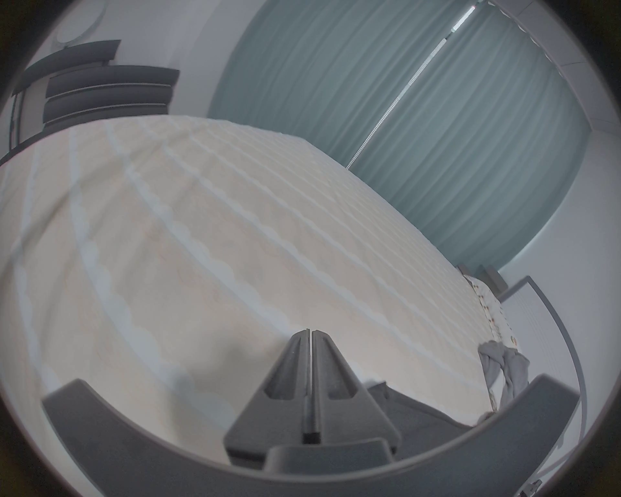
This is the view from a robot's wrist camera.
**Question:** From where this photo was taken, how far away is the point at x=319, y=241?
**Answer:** I'd estimate 230mm.

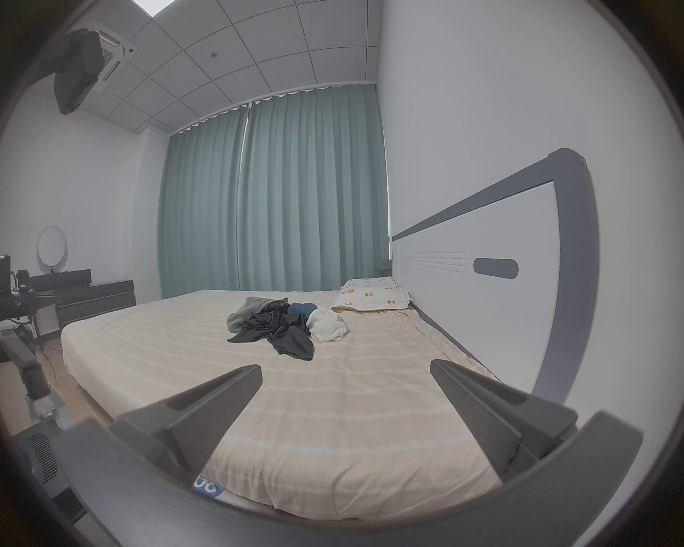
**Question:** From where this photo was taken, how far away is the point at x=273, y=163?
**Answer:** I'd estimate 1850mm.

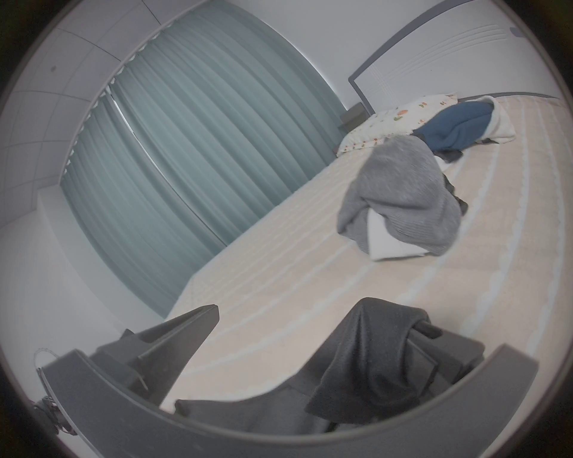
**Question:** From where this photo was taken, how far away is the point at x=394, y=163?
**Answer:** I'd estimate 184mm.

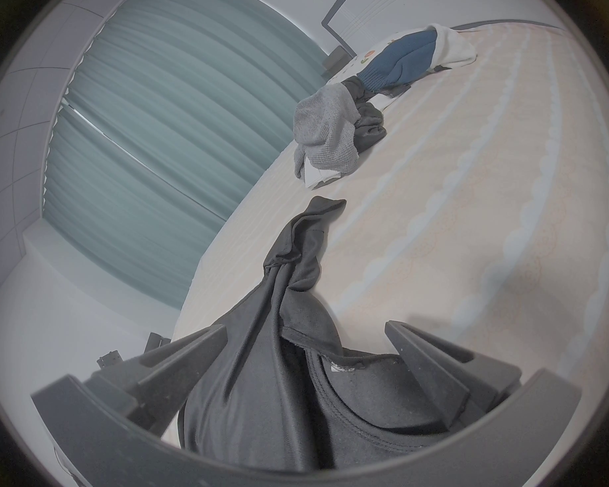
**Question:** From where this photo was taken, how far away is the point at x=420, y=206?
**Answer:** I'd estimate 140mm.

